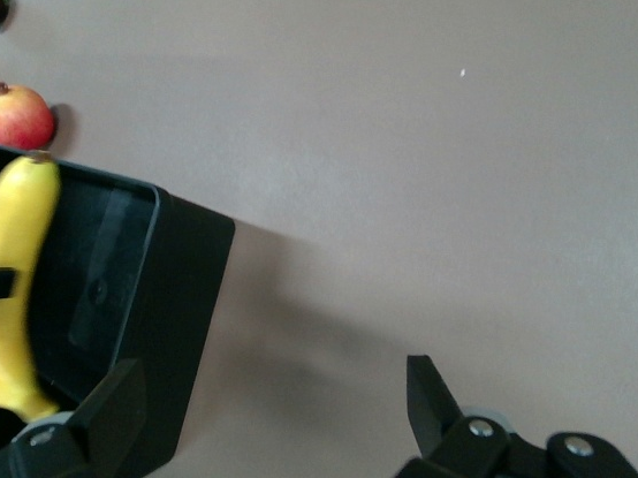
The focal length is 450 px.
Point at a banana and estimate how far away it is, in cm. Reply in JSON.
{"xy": [2, 260], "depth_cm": 36.5}
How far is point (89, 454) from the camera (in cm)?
11.0
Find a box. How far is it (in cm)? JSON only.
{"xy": [183, 272], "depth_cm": 33.4}
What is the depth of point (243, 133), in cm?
41.3
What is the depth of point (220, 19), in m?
0.46
